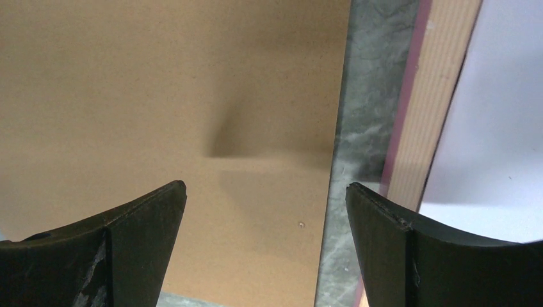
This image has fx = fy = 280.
Robot self-check: advance 1.8 cm in gripper direction; still short of the brown backing board at (161, 92)?
=> yes
Need to know: does aligning with the brown backing board at (161, 92) require a leftward move of the jaws?
=> yes
